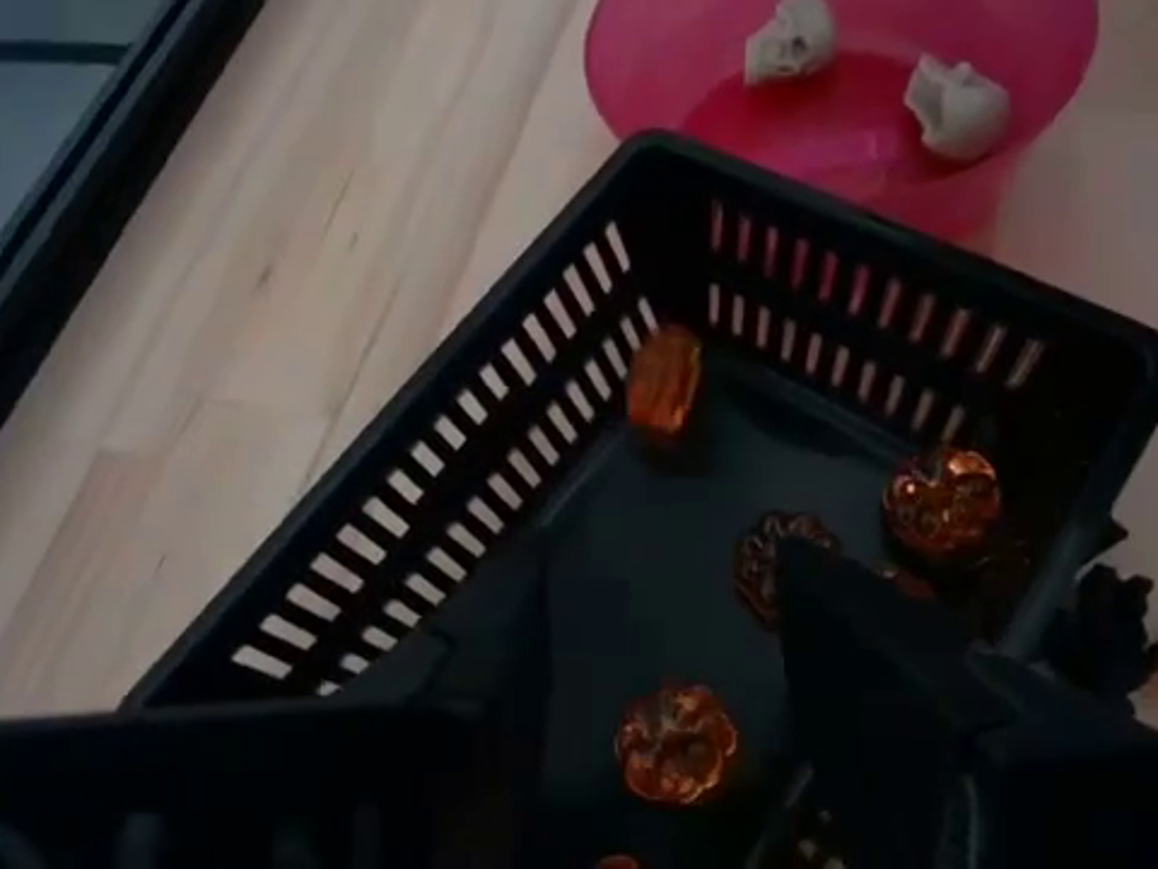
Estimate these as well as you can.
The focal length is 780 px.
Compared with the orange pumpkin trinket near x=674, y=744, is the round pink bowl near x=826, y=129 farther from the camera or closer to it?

farther

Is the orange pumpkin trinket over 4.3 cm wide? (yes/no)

No.

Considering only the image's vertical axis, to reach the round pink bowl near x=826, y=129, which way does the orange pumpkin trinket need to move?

up

